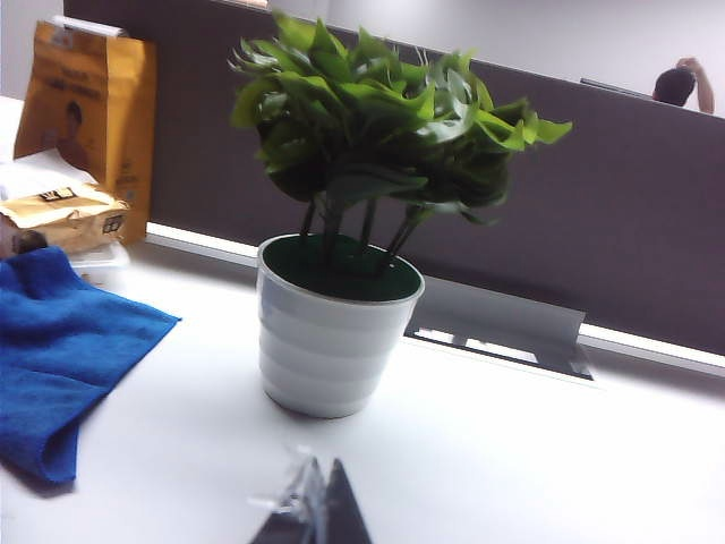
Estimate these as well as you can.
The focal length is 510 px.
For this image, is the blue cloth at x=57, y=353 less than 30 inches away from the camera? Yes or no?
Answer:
Yes.
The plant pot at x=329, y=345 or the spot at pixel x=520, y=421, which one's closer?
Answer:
The plant pot at x=329, y=345.
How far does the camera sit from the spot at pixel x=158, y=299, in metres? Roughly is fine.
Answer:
0.61 metres.
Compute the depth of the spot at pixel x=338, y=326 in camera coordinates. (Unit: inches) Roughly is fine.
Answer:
16 inches.
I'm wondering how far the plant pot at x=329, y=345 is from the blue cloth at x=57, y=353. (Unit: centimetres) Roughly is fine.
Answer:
25 centimetres.
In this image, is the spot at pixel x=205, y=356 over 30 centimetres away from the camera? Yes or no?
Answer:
Yes.
